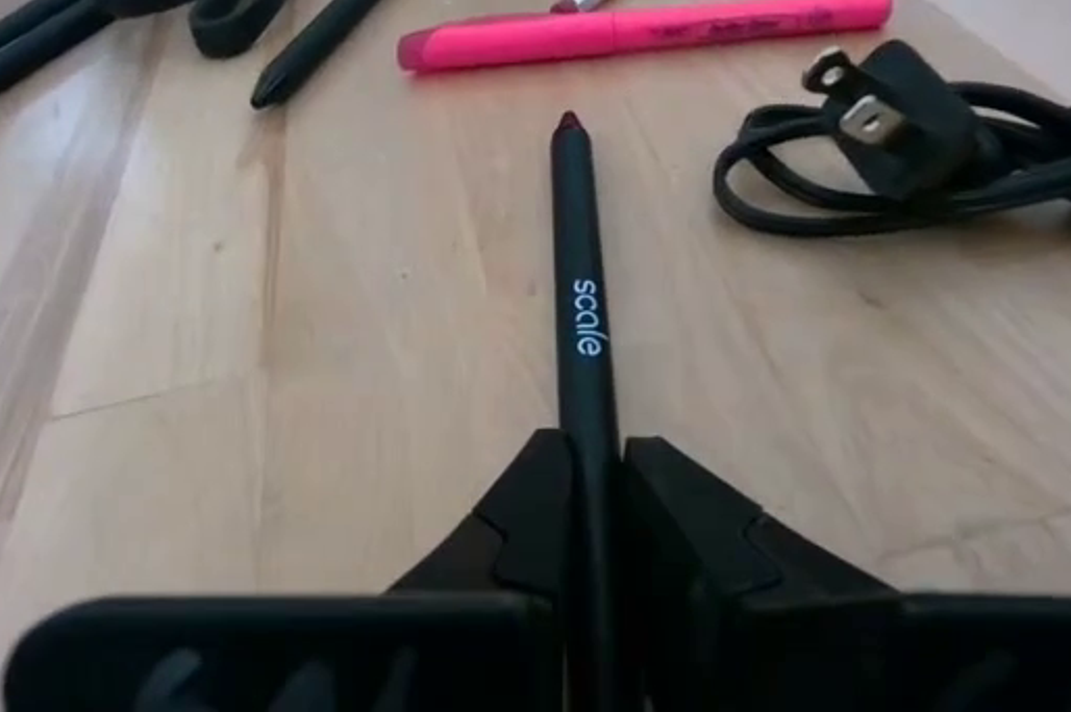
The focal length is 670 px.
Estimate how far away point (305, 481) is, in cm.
11.1
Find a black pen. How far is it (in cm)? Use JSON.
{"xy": [582, 240], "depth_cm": 12.8}
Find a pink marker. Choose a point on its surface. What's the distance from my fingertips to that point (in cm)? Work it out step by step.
Where the fingertips would meet: pixel (590, 454), depth ≈ 10.9 cm
Pink marker: pixel (511, 38), depth ≈ 17.7 cm
Ahead = object depth − fingertip depth = 17.7 − 10.9 = 6.8 cm
Right of the fingertips ≈ -1.4 cm
Down from the fingertips ≈ -9.8 cm
Distance = √(ahead² + right² + down²) = √(6.8² + (-1.4)² + (-9.8)²) = 12.0 cm
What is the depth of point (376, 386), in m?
0.121
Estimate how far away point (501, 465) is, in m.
0.109
